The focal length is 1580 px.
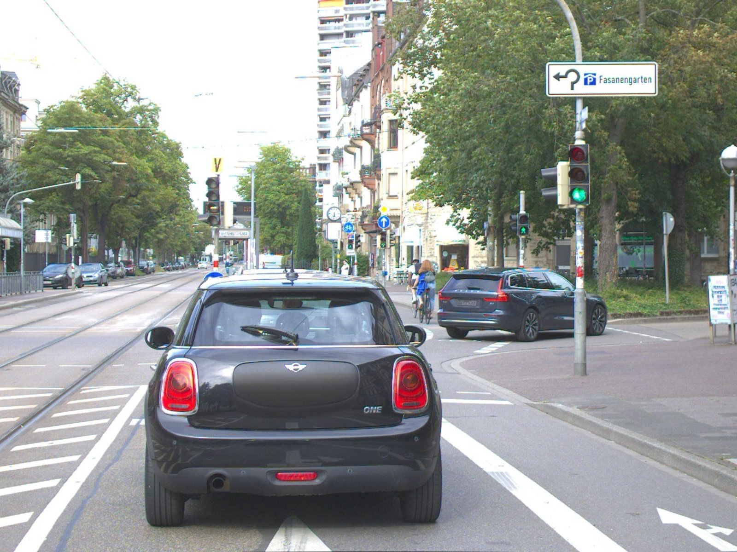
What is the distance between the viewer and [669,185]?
1901 inches

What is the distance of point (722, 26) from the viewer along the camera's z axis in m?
44.9

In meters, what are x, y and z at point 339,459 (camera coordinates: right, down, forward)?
(-0.15, 0.96, 8.28)

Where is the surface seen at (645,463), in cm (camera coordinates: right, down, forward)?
(219, 147, 1247)

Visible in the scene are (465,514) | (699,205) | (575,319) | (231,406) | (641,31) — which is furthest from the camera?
(699,205)

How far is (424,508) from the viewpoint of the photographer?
8.58 meters

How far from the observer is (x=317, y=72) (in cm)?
5602

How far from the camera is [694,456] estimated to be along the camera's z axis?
12.0 meters

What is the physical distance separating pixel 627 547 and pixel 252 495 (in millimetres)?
2085

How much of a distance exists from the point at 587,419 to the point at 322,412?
742 centimetres

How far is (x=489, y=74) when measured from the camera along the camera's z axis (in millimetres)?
40767

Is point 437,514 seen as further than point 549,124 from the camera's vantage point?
No

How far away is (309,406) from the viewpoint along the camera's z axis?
8.38m

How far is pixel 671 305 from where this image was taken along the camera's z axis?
4166cm

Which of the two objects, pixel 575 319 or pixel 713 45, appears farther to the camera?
pixel 713 45

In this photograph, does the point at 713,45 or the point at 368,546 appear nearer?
the point at 368,546

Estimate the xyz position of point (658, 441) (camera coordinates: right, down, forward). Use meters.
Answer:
(2.42, 1.37, 13.15)

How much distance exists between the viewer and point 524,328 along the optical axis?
3061cm

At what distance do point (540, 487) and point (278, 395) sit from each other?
3066 millimetres

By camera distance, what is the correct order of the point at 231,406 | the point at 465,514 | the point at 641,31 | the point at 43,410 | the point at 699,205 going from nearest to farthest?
the point at 231,406 → the point at 465,514 → the point at 43,410 → the point at 641,31 → the point at 699,205

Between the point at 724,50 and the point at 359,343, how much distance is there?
34.2 m

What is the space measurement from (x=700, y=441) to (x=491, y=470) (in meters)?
2.20

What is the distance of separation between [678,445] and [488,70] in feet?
109
